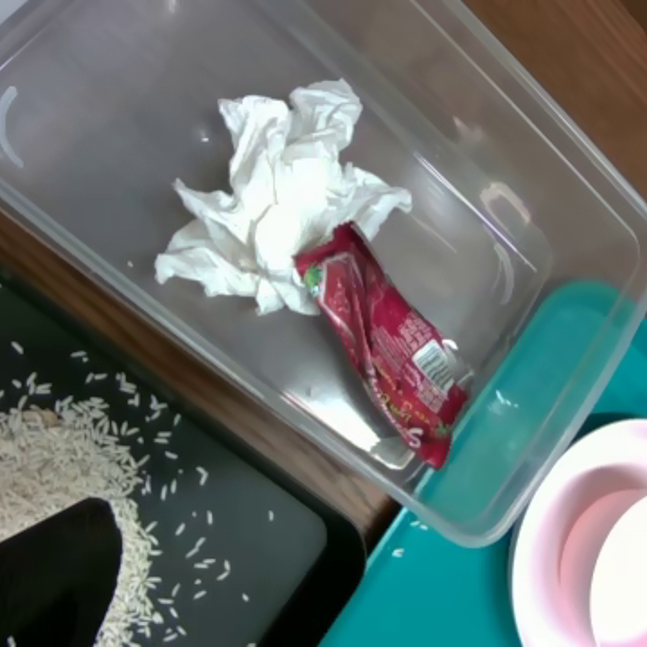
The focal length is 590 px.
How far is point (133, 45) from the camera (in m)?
0.303
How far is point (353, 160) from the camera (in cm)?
34.0
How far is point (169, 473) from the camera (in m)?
0.296
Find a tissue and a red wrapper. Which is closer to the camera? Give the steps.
Tissue: at (281, 198), depth ≈ 27.3 cm
Red wrapper: at (390, 342), depth ≈ 30.9 cm
Compare the depths: 27.3 < 30.9
Answer: tissue
